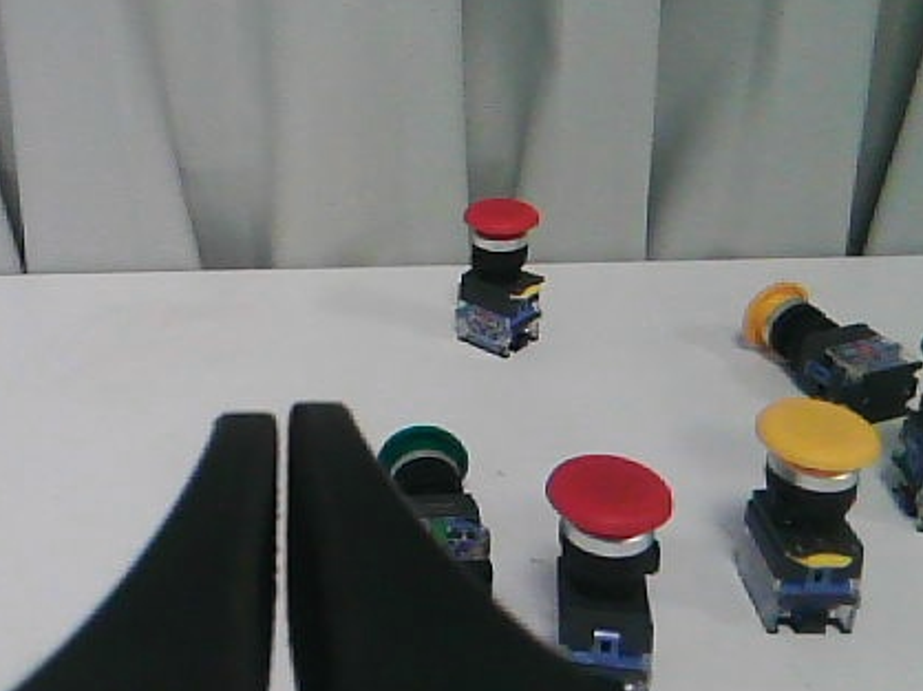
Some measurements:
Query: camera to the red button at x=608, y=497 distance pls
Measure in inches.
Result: The camera is 14.1 inches from the red button at x=608, y=497.
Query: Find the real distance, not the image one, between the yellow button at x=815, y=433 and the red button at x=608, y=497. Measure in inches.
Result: approx 2.8 inches
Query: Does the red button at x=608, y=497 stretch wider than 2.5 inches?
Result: no
